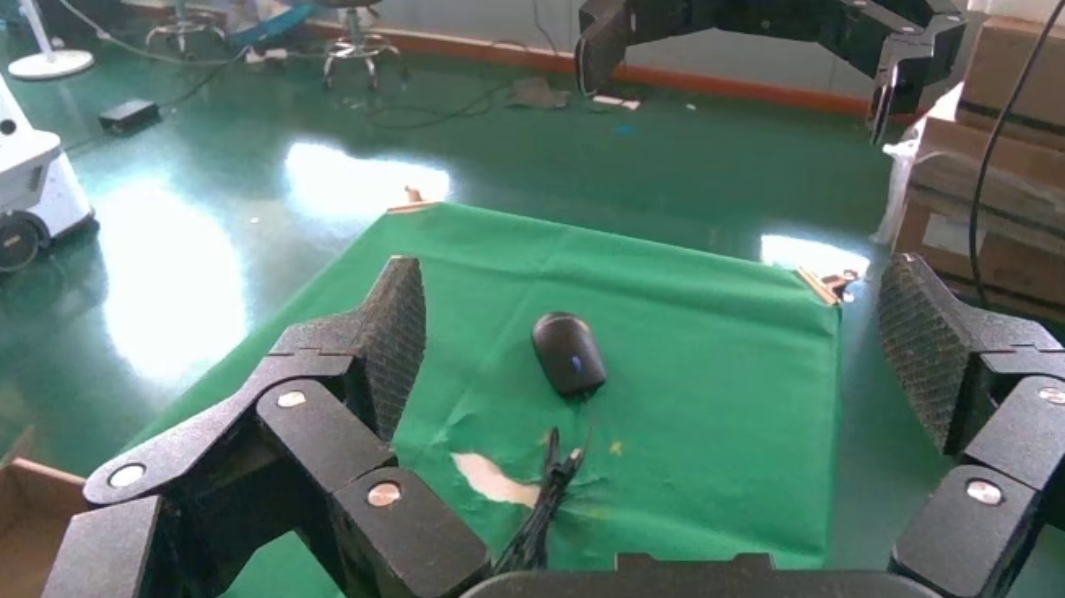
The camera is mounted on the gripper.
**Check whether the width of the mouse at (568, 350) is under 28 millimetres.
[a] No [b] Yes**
a

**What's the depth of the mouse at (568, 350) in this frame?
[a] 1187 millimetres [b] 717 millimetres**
b

